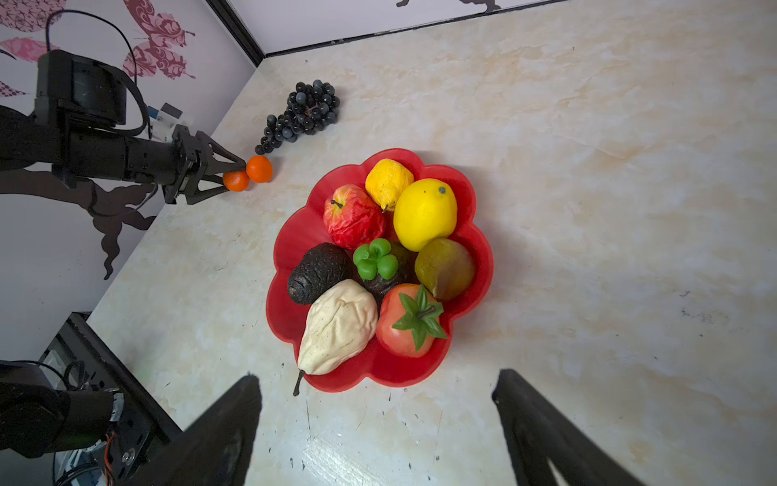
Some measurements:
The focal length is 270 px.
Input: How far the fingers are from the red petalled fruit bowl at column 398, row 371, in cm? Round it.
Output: 15 centimeters
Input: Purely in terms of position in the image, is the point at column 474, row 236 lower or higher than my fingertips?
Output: higher
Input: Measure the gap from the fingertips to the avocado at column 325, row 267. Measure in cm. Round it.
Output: 21 centimeters
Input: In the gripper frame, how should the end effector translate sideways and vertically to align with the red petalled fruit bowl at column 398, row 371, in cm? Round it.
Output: 2 centimeters right, 12 centimeters down
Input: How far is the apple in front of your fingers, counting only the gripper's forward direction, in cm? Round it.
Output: 21 centimeters
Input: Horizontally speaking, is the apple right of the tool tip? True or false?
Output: false
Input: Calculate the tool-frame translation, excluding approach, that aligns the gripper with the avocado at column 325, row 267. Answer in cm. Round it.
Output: 6 centimeters left, 7 centimeters down
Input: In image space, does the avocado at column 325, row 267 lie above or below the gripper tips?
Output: above
